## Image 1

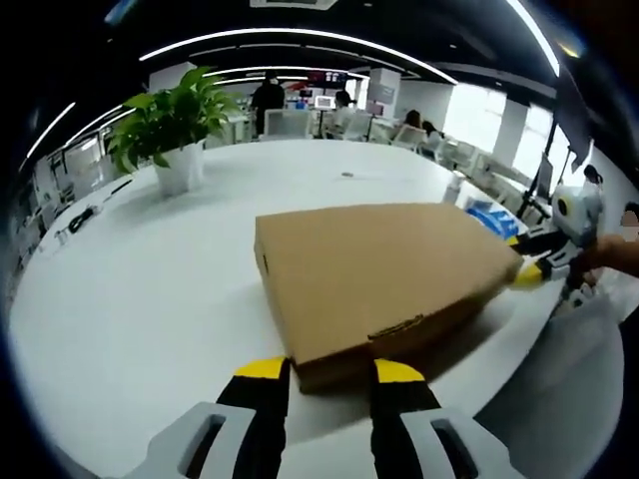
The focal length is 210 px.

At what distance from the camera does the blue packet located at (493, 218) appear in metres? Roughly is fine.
0.42 m.

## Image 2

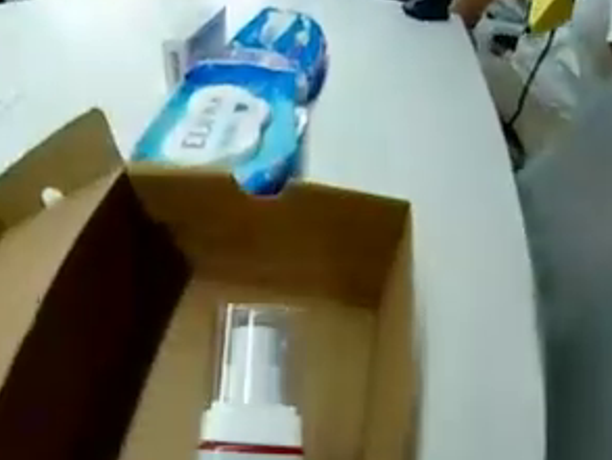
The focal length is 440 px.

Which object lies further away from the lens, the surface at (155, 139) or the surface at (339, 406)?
The surface at (155, 139).

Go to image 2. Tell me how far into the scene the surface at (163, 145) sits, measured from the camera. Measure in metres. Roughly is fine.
0.33 m.

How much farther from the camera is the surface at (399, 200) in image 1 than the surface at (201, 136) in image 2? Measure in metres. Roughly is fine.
0.16 m.

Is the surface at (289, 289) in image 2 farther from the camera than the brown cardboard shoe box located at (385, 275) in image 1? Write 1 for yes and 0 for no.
1

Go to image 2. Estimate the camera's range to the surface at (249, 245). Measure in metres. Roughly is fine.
0.26 m.

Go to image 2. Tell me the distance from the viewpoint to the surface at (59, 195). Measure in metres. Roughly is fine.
0.26 m.

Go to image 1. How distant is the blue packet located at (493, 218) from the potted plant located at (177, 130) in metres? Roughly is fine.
0.80 m.

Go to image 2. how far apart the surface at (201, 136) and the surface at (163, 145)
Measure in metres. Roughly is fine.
0.03 m.

